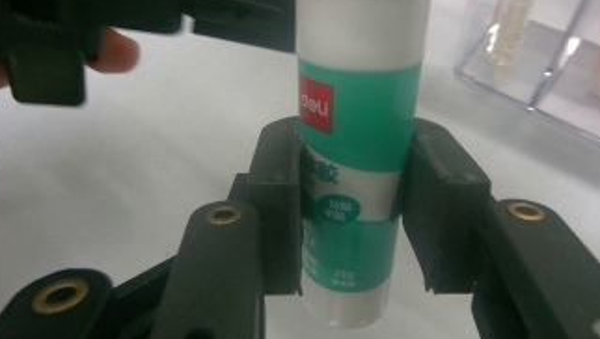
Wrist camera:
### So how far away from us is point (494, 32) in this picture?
Roughly 6.7 in

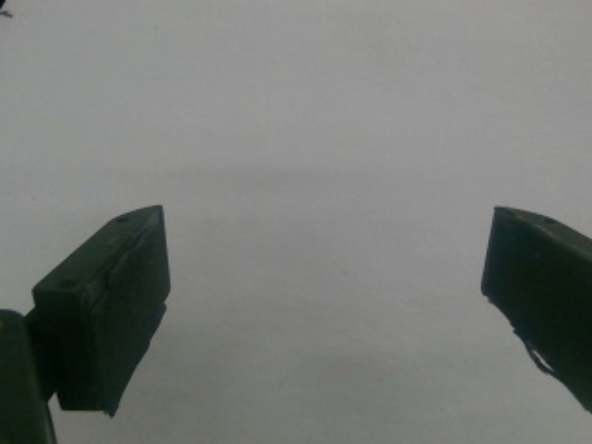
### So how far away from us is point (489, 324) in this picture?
Roughly 5.4 in

